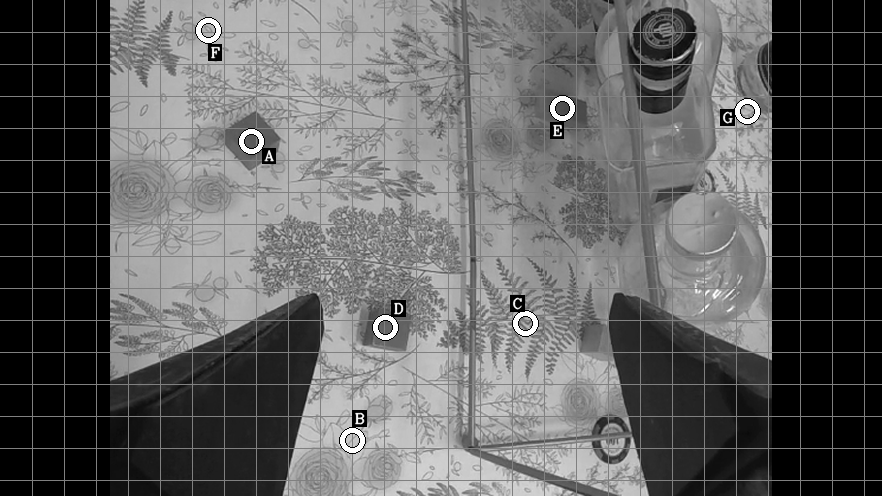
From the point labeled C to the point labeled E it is 21.0 cm.
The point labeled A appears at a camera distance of 34.5 cm.
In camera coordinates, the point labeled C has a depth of 42.2 cm.
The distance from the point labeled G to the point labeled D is 53.9 cm.
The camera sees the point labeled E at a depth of 47.8 cm.
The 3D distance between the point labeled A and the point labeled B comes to 21.3 cm.
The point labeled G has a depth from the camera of 60.5 cm.
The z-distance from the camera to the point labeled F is 37.5 cm.
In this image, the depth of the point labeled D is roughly 35.1 cm.
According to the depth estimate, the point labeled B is 35.2 cm from the camera.
